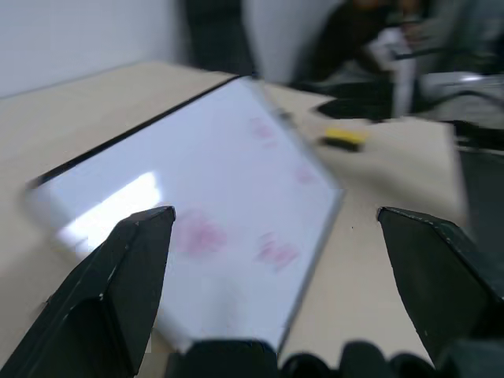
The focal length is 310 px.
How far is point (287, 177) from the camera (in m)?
0.295
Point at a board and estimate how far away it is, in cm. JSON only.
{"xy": [198, 213], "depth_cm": 20.6}
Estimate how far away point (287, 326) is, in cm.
21.4
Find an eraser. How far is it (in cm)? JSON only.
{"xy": [342, 135], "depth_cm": 49.9}
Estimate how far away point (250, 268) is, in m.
0.215
